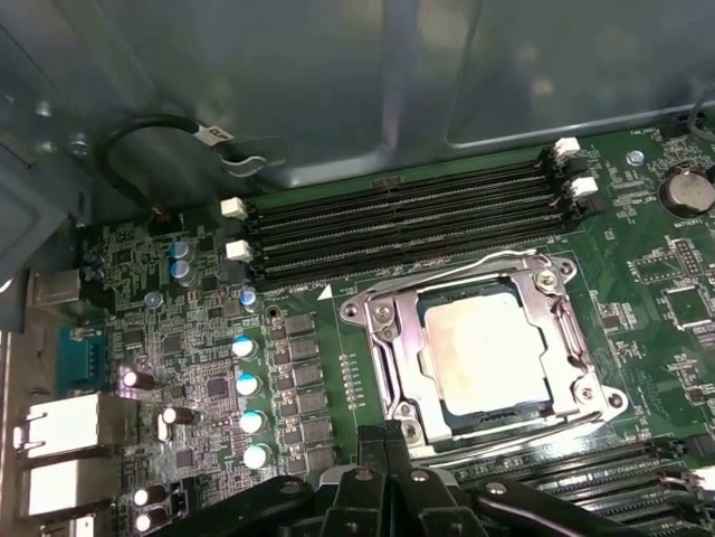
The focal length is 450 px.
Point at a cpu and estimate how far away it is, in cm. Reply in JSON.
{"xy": [487, 355], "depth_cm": 17.1}
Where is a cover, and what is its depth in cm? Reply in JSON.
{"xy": [478, 289], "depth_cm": 18.7}
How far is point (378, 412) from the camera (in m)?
0.172
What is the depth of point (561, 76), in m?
0.174
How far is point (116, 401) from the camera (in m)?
0.159
